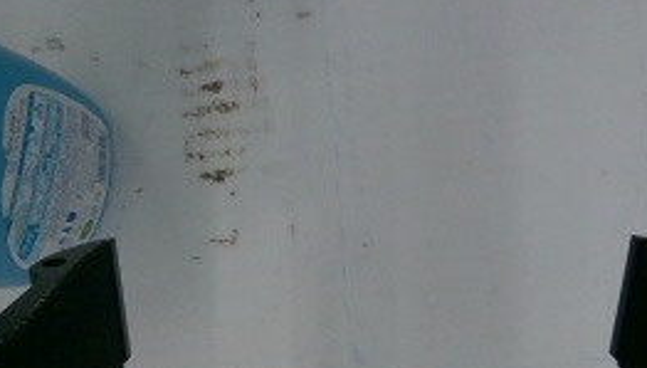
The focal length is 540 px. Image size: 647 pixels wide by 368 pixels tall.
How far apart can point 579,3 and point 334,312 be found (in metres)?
0.218

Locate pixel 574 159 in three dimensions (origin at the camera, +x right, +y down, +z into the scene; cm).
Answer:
(13.8, -1.3, 30.2)

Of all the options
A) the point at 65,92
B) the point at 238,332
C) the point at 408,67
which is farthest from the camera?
the point at 408,67

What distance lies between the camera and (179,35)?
27.9cm

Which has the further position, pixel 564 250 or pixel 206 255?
pixel 564 250

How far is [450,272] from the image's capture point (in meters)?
0.288

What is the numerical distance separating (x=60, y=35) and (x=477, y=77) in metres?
0.218

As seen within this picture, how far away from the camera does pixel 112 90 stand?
0.894ft

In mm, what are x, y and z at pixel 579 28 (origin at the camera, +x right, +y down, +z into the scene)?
(142, -86, 308)

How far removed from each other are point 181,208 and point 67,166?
0.072m

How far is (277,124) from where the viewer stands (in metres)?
0.282

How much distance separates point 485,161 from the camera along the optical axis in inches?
11.61

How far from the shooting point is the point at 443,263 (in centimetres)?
28.7

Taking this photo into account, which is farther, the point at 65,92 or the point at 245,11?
the point at 245,11

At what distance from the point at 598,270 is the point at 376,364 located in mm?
135

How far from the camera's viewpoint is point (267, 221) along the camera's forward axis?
0.910ft

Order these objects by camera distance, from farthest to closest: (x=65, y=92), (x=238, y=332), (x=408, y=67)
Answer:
(x=408, y=67) > (x=238, y=332) > (x=65, y=92)

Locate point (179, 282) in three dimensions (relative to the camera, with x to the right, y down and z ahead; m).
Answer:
(-0.074, 0.051, 0.269)

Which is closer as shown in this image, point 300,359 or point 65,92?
point 65,92

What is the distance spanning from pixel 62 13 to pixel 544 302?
0.966 feet

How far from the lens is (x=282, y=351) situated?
27.3cm

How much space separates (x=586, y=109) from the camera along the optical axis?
1.000 ft

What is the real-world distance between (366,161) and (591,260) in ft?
0.452
